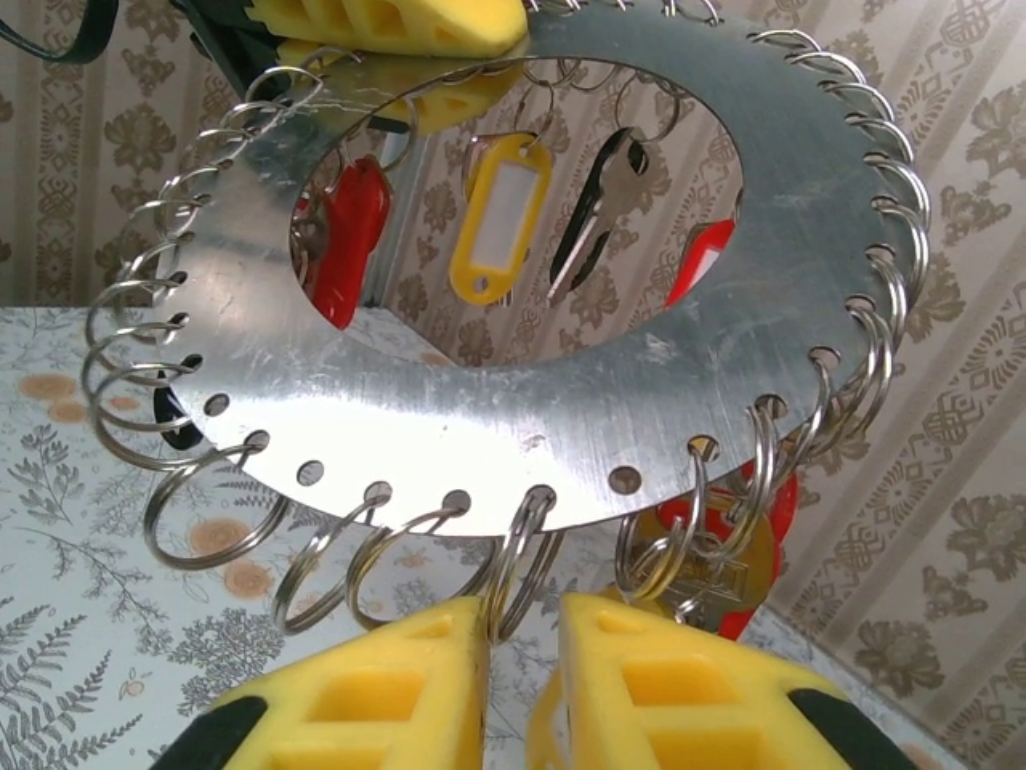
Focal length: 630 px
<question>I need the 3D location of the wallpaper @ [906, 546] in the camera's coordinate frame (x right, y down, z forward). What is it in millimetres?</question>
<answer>(328, 136, 522)</answer>
